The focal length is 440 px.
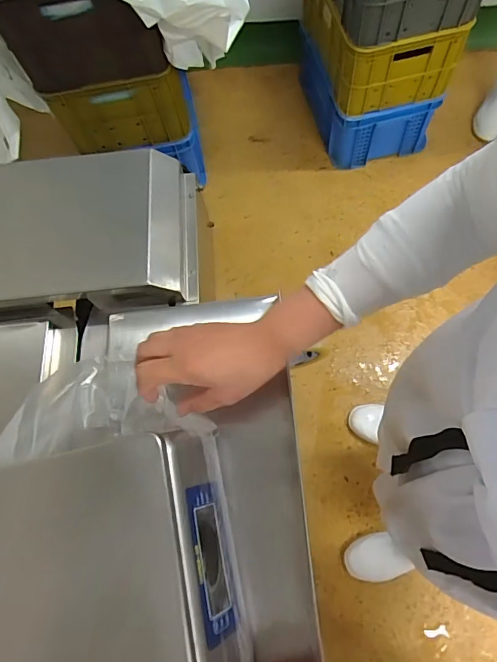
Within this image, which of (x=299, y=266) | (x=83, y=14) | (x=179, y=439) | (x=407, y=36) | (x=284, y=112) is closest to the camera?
(x=179, y=439)

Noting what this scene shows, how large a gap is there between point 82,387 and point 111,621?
0.772ft

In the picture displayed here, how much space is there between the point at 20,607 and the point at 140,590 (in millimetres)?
89

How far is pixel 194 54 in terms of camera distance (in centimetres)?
114.3

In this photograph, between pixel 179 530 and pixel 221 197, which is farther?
pixel 221 197

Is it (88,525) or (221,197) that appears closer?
(88,525)

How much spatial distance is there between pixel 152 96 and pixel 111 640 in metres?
1.199

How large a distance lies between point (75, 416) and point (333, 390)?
93.3cm

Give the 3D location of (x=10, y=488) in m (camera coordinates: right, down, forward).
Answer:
(-0.189, 0.124, 0.386)

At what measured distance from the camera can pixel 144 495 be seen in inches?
15.51

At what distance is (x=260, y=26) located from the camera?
1541 millimetres

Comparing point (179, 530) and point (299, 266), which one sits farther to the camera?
point (299, 266)

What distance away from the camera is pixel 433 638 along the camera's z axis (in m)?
1.131

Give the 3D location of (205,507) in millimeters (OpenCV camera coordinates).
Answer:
(-35, 157, 422)

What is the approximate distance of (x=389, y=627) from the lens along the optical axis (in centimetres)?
114.0

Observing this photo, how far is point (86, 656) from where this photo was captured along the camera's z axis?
14.42 inches

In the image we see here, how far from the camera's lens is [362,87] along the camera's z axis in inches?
47.14

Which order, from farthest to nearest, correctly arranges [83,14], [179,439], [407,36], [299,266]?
[299,266] > [407,36] > [83,14] > [179,439]

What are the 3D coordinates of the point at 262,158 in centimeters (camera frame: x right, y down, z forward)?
(6.3, -64.7, 159.4)

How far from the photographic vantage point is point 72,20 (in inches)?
38.13

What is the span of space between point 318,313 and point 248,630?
29.2cm

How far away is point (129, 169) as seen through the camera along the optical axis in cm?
60.4

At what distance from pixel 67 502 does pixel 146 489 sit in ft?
0.207
